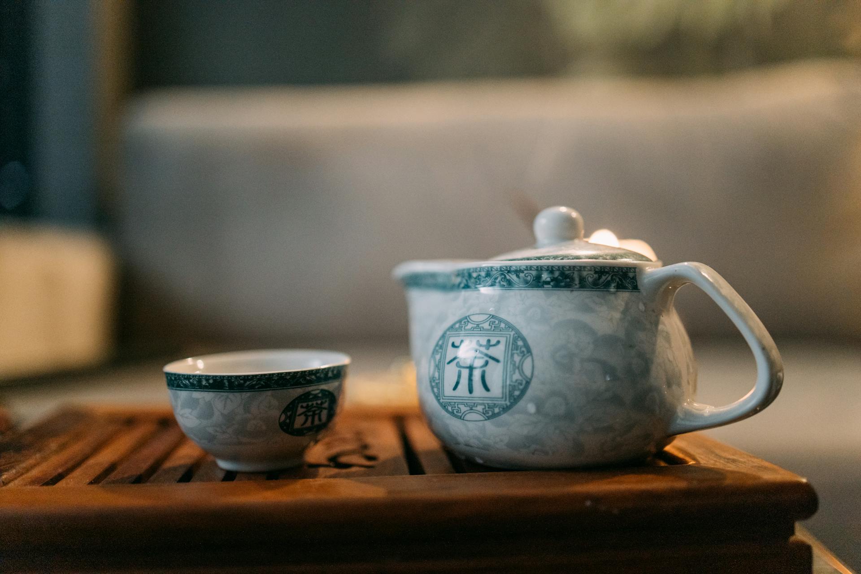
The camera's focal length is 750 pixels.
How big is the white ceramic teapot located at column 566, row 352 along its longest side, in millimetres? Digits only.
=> 141
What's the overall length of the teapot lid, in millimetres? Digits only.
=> 68
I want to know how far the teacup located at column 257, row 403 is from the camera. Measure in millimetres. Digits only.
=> 299
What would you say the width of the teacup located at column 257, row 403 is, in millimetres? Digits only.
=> 67
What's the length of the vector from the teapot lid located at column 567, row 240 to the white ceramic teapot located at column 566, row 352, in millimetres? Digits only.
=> 59
